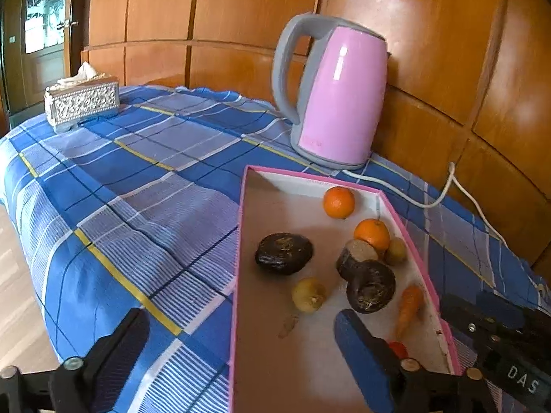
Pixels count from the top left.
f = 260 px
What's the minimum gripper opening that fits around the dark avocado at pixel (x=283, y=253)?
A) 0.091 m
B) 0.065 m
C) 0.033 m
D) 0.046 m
D
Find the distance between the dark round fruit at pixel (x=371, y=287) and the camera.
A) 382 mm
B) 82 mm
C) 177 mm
C
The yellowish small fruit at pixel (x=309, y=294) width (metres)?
0.027 m.
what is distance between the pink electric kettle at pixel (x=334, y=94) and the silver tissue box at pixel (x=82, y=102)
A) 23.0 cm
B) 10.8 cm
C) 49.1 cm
C
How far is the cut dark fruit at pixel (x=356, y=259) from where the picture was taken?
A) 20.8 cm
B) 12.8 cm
A
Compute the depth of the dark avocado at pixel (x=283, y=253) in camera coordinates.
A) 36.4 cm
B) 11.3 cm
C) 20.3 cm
C
